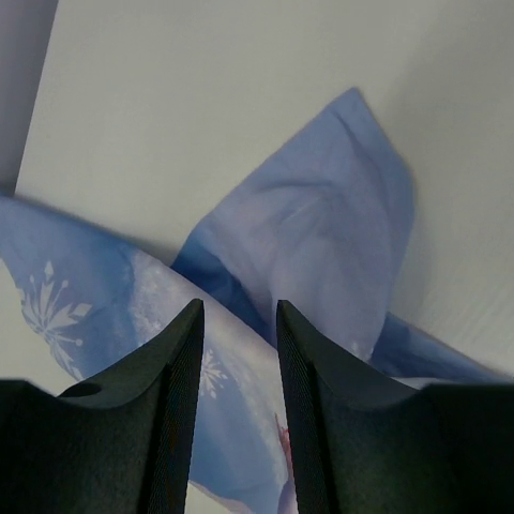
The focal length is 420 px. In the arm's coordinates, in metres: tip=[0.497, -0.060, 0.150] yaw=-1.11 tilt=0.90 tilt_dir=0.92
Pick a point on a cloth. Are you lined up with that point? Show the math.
Cloth: at (310, 232)
Going straight down, the gripper lands at: (326, 276)
Offset right in the picture ≈ -0.015 m
Offset up in the picture ≈ 0.024 m
Picture right, in the arm's axes = (cos(yaw), sin(yaw)) = (cos(-1.11), sin(-1.11)) = (0.445, -0.896)
Picture up, in the arm's axes = (-sin(yaw), cos(yaw)) = (0.896, 0.445)
Move = offset right · picture right + offset up · picture up = -0.015 · (0.445, -0.896) + 0.024 · (0.896, 0.445) = (0.015, 0.024) m
Goal = tip + move = (0.497, -0.060) + (0.015, 0.024) = (0.512, -0.036) m
Length of the move = √(0.015² + 0.024²) = 0.028 m
Lined up (within 0.02 m)? 0.028 ≥ 0.02, so no
